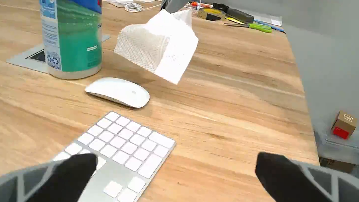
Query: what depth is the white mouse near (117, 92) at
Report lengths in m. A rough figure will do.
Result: 0.40
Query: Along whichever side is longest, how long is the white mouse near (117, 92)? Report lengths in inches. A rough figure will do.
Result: 4
